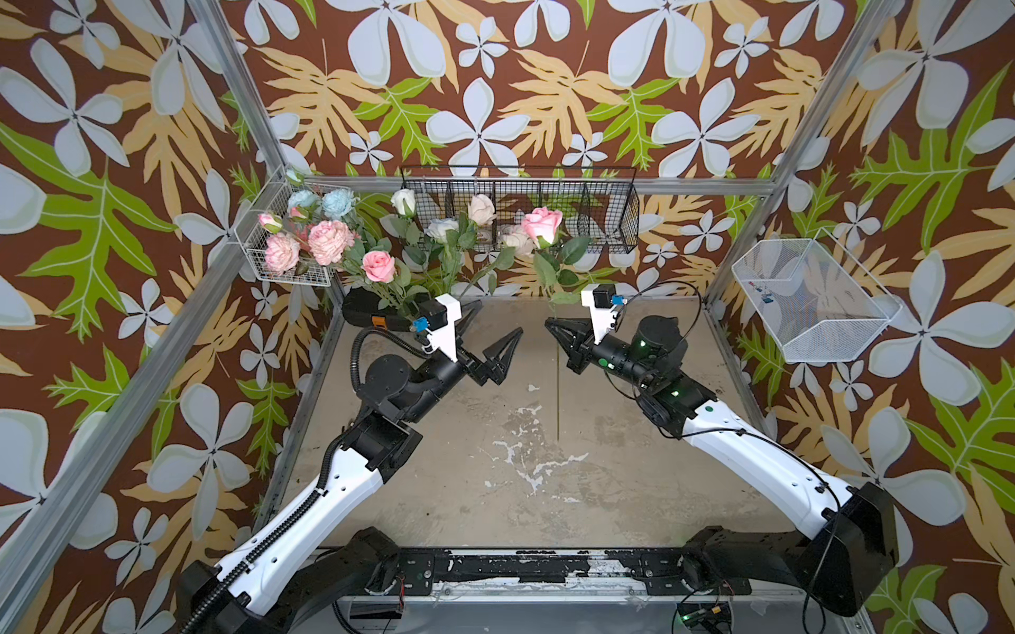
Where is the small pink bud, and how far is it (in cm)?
(270, 222), 58.4 cm
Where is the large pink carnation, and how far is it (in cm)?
(329, 240), 62.4 cm
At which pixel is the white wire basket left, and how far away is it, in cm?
(294, 233), 63.4 cm
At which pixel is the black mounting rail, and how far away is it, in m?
(406, 571), 0.755 m
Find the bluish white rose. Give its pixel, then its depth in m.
(437, 228), 0.816 m
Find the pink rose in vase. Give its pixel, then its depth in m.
(380, 267), 0.647 m
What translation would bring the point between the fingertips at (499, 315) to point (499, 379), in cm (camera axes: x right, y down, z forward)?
0.0, 9.4, -4.2
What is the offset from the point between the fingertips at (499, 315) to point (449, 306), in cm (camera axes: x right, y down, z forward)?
-6.5, -0.7, -9.4
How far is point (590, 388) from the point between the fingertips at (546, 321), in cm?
14.0
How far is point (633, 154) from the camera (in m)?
0.909
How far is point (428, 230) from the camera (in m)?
0.828
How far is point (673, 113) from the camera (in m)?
0.838
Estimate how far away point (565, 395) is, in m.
1.016
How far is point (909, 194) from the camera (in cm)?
64.3
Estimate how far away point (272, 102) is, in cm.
82.7
